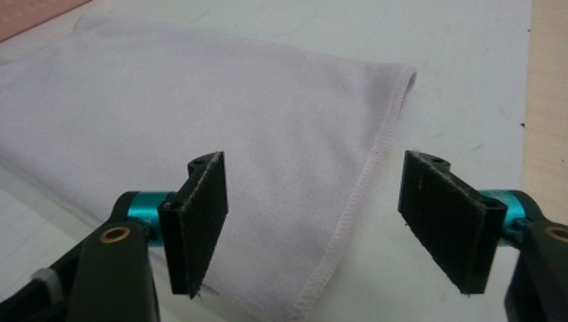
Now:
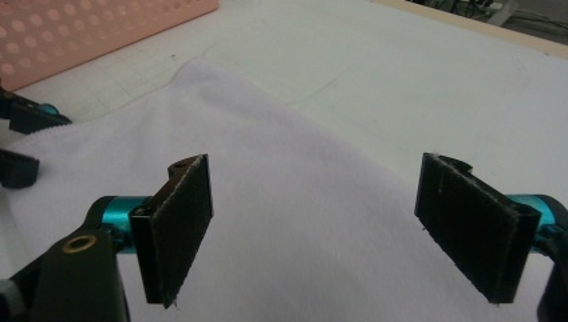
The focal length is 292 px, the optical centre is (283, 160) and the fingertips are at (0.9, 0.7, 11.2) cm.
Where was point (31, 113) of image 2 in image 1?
out of view
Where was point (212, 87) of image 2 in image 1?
[107, 27]
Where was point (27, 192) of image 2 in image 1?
out of view
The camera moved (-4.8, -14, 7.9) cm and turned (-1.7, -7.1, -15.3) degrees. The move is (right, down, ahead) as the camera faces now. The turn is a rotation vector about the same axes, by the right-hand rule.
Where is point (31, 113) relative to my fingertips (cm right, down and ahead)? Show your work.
Same point in image 1: out of view, so can't triangulate
Depth by eye: about 22.5 cm
Right of the camera: about -19.6 cm
Down from the camera: about -3.7 cm
Offset = (right, down, depth) - fingertips = (-19.6, -3.7, 22.5) - (0.9, 0.7, 11.2) = (-20.5, -4.4, 11.3) cm
Between the fingers? no
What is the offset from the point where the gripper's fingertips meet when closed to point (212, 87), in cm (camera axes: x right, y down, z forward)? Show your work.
Same point in image 1: (107, 27)
Lens distortion: small
Without the rotation = (107, 27) rotated by (1.7, 7.1, 15.3) degrees = (190, -11)
Parallax in y = -11 - 87 = -98 px
Pixels from centre = -11 - 160 = -171 px
Depth = (focal length * move down - pixels from centre * move ahead) / parallax = (292 * (-14) - (-171) * 7.9) / (-98) = (-4088 - (-1350.9)) / (-98) = -2737.1 / (-98) = 27.9 cm
Right of the camera = (x - centre x) * depth / focal length = (212 - 283) * 27.9 / 292 = -6.8 cm
Down from the camera = (y - centre y) * depth / focal length = (87 - 160) * 27.9 / 292 = -7.0 cm
Offset = (right, down, depth) - fingertips = (-6.8, -7.0, 27.9) - (0.9, 0.7, 11.2) = (-7.7, -7.7, 16.7) cm
Between the fingers? no
